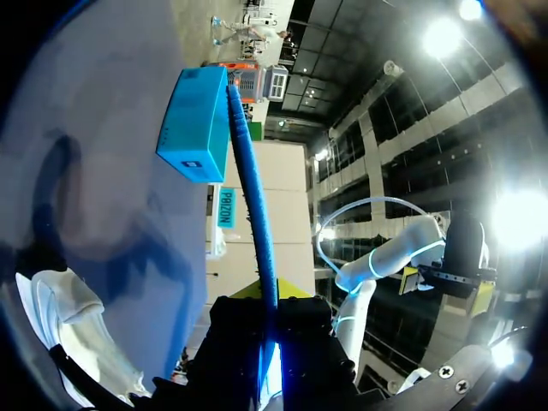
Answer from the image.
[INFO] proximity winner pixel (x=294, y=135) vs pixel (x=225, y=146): pixel (x=225, y=146)
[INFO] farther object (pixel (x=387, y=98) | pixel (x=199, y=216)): pixel (x=387, y=98)
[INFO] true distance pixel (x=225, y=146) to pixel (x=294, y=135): 8.15 metres
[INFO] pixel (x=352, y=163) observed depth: 6.26 metres
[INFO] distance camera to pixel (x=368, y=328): 4.72 metres
